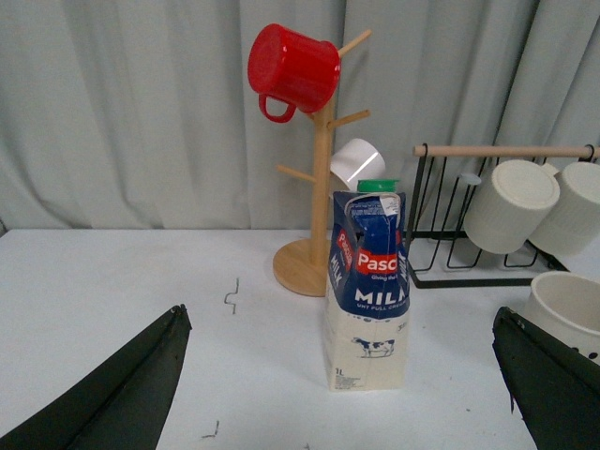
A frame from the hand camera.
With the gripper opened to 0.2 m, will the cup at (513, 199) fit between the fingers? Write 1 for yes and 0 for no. 1
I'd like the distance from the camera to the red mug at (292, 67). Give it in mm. 344 mm
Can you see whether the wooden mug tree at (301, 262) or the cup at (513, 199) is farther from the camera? The wooden mug tree
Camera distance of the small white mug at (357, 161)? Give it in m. 0.471 m
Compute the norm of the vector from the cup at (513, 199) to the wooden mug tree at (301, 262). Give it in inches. 10.8 in
